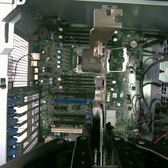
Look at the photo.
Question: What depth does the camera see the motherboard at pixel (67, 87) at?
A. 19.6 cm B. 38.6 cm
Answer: B

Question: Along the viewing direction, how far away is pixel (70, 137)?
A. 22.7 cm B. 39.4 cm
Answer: B

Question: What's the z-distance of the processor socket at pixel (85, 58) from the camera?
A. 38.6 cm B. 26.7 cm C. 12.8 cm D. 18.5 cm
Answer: A

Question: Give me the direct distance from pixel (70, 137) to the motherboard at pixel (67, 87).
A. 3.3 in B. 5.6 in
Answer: B

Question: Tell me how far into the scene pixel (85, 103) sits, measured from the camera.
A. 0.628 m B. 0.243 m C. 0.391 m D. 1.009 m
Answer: C

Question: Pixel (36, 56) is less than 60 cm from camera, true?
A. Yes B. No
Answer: A

